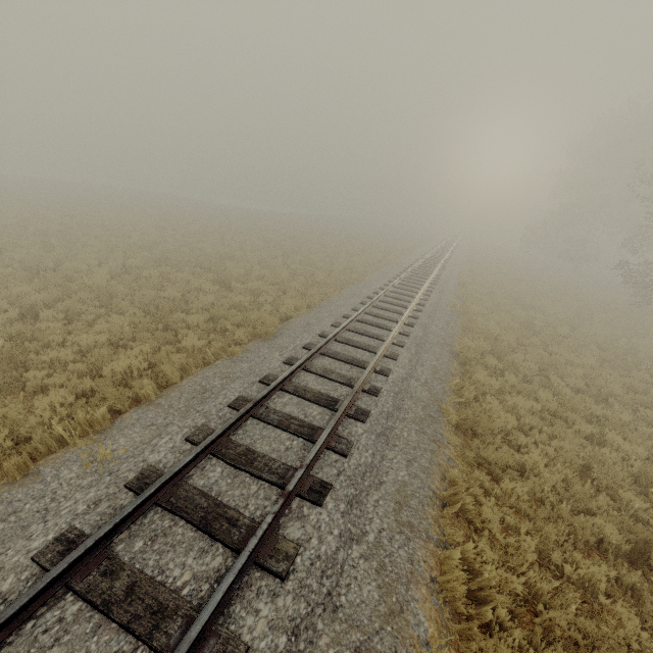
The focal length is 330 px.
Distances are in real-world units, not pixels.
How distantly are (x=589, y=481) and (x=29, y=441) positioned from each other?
1057 cm

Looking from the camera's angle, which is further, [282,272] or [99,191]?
[99,191]

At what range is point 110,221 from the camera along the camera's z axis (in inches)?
917

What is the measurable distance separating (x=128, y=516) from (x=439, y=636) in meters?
3.96

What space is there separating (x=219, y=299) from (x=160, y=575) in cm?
1049

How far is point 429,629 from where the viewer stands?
380 centimetres

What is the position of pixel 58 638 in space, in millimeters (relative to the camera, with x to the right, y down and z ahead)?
(-2459, 2862, 2998)

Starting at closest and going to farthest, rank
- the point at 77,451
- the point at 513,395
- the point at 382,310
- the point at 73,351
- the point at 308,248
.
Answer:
the point at 77,451 → the point at 73,351 → the point at 513,395 → the point at 382,310 → the point at 308,248

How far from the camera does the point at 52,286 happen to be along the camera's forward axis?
1152 cm

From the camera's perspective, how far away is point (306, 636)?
336 cm

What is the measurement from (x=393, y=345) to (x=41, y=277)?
43.1 feet

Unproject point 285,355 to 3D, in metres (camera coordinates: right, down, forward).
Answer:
(-1.10, 0.77, 8.66)

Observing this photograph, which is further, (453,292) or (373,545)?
(453,292)

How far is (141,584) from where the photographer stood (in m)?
3.43

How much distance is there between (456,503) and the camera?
552cm

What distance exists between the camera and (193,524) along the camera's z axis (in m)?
4.11

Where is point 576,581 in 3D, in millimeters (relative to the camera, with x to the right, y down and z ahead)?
(3689, 3749, 4809)

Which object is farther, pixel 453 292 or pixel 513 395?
pixel 453 292

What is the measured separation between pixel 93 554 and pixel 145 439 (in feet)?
6.76

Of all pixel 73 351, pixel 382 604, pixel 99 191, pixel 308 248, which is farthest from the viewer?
pixel 99 191

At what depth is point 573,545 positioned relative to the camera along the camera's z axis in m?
5.53

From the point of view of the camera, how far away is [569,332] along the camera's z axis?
1628 cm
